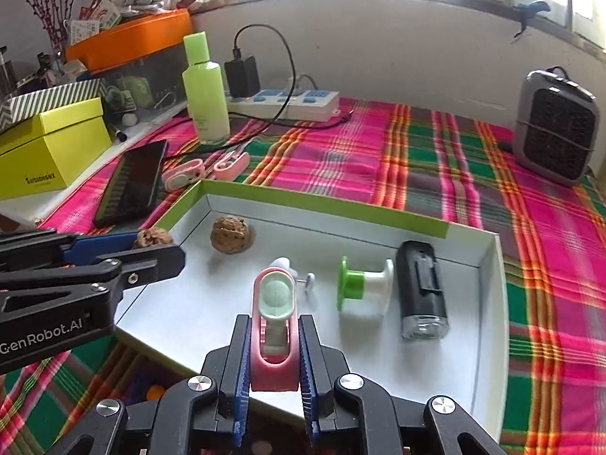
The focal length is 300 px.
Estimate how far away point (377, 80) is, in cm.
48.4
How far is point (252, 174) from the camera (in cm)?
31.4
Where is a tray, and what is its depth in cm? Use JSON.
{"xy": [179, 319], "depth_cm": 19.7}
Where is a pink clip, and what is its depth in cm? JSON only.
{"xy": [271, 372], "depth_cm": 10.3}
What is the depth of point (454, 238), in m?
0.181
